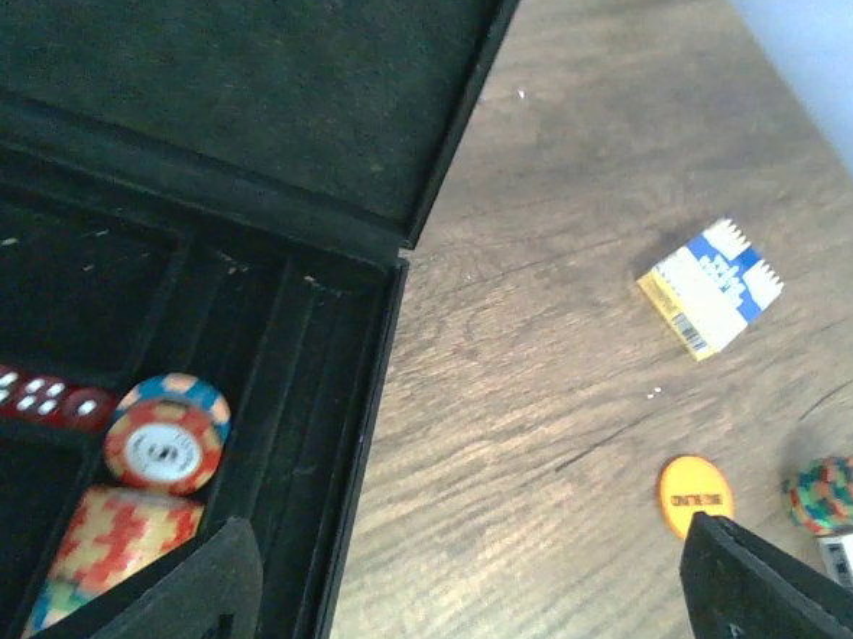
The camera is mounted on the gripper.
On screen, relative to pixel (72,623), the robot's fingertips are higher.
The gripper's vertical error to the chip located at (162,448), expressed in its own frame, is 5 cm down.
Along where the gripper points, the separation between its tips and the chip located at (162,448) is 10 cm.
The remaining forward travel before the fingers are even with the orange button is 19 cm.
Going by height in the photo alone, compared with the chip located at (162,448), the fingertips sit lower.
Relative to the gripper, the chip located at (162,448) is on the left.
